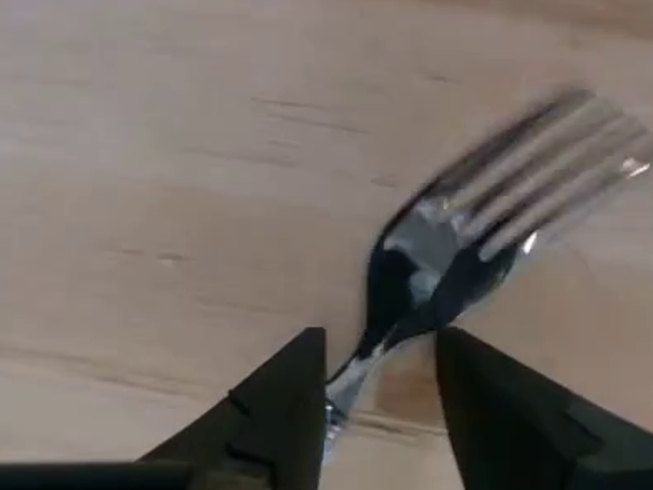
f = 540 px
**Question:** Of the fork near x=497, y=206 and the surface at x=554, y=426, which lies nearer to the camera?
(a) the fork near x=497, y=206 (b) the surface at x=554, y=426
**Answer:** (b)

**Question:** Camera-to-surface at x=175, y=223 range?
(a) 38 cm (b) 11 cm (c) 73 cm (d) 20 cm
**Answer:** (b)

**Question:** How much further from the lens than the surface at x=231, y=411 is the surface at x=482, y=259?
(a) 10 cm (b) 6 cm (c) 3 cm
**Answer:** (c)

